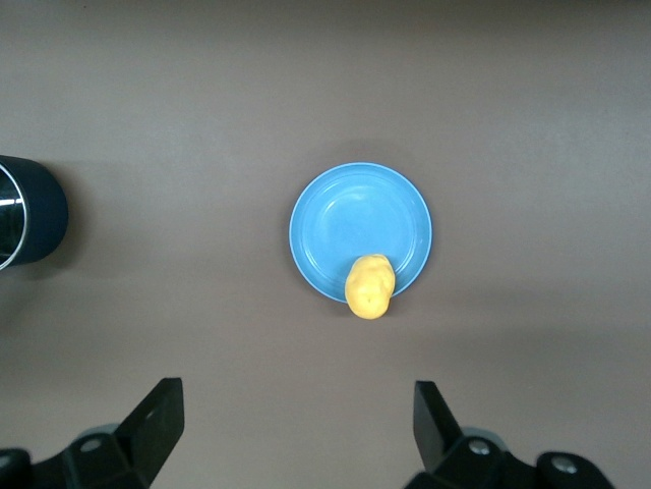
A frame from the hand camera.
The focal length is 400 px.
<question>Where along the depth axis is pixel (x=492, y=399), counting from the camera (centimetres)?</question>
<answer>58.8</answer>
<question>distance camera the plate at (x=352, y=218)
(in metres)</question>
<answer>0.571</answer>
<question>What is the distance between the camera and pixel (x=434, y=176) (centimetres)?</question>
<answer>56.5</answer>
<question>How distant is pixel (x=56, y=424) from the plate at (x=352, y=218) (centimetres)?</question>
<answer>58.4</answer>
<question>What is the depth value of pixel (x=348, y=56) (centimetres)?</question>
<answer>55.8</answer>
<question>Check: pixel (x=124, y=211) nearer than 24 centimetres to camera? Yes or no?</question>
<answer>no</answer>
